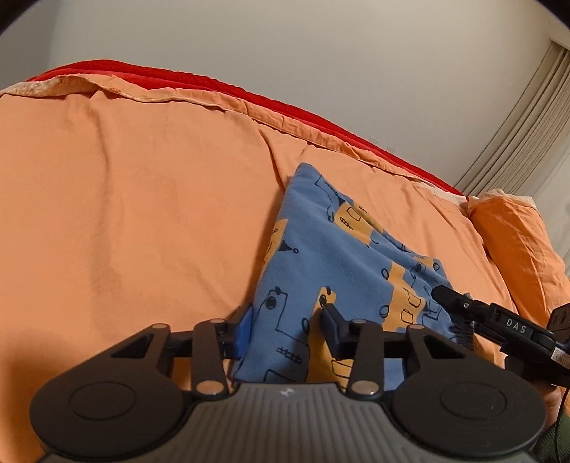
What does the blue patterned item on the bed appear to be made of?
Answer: It appears to be made of a soft fabric.
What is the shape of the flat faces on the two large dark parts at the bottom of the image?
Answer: The flat faces are round.
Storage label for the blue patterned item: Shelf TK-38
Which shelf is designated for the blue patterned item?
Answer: The blue patterned item is designated for shelf TK-38.
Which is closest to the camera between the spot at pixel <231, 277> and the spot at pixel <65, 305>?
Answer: spot at pixel <65, 305>
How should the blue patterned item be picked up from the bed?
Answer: It should be gripped firmly by a gathered fold and lifted slowly, without catching the sheet beneath it.
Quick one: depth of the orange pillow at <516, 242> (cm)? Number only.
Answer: 43.4
